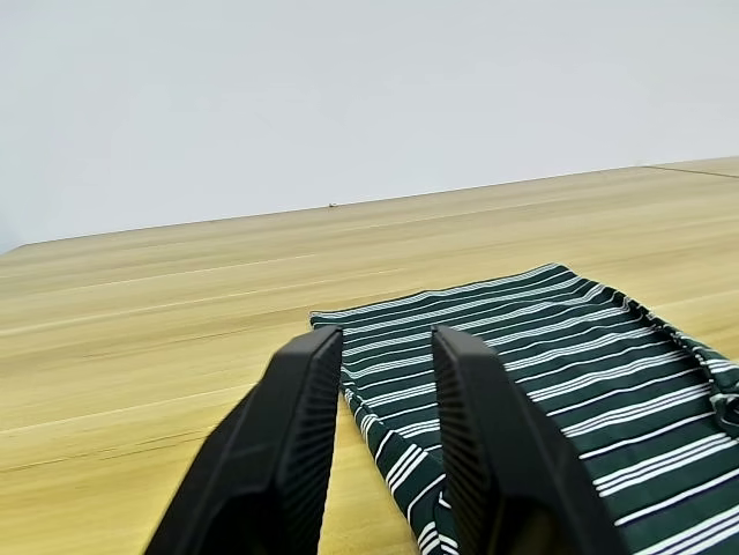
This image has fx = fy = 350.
**Which is farther out, pixel 489,367 or pixel 6,463?**
pixel 6,463

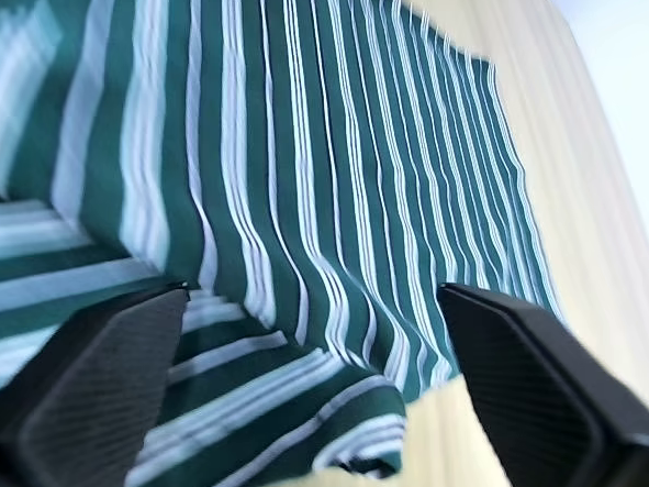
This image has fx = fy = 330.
**Which is farther out, pixel 278,97 or pixel 467,273?**
pixel 467,273

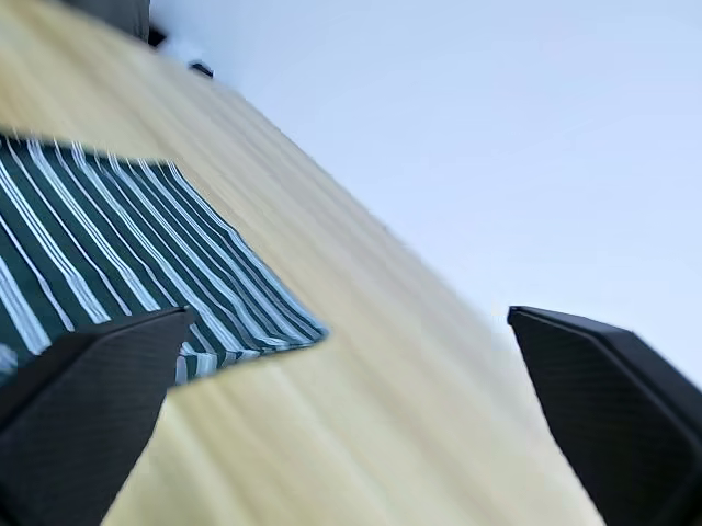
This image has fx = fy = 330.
**Which is farther out, pixel 443,232 or pixel 283,359?**
pixel 443,232

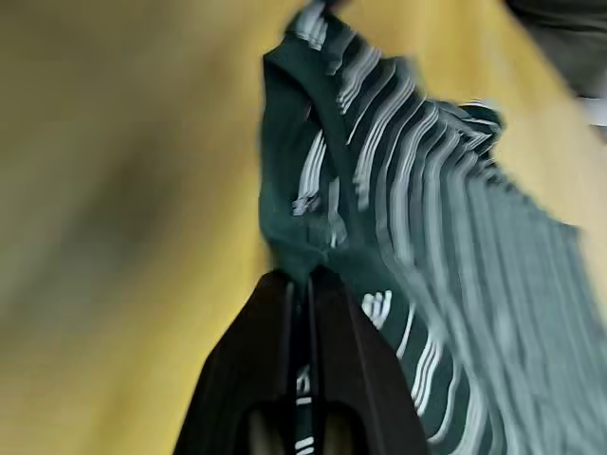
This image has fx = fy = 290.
**Which is farther out, pixel 340,167 or pixel 27,232?**
pixel 340,167

